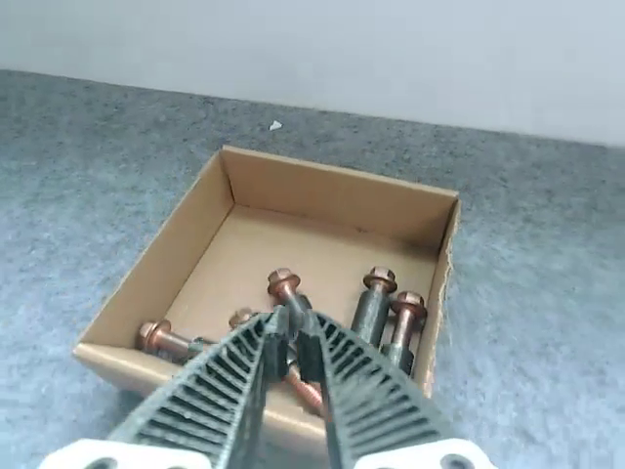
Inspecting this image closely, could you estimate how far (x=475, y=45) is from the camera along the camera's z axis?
31.7 cm

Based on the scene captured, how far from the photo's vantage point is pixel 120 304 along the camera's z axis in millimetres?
221

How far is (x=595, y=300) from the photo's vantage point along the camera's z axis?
0.261 meters

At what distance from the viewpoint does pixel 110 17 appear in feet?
1.214

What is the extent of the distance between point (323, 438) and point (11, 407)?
17.7 cm

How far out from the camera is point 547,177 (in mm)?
325

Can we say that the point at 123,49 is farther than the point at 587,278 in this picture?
Yes

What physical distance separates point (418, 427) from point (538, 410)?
0.577 feet

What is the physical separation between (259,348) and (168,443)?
0.033 meters

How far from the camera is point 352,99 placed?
0.375m

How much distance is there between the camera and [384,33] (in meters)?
0.326

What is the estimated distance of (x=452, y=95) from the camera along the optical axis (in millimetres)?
350

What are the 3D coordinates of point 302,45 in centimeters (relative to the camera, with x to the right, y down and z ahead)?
(-1.7, -15.0, 34.9)

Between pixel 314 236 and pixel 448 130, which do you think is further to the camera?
pixel 448 130

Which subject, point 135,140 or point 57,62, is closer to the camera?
point 135,140

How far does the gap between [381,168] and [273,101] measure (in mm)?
127

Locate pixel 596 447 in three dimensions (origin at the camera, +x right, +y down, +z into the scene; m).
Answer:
(0.131, 0.102, 0.211)

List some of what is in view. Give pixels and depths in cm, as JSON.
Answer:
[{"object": "cardboard box", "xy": [332, 180], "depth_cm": 26.9}]
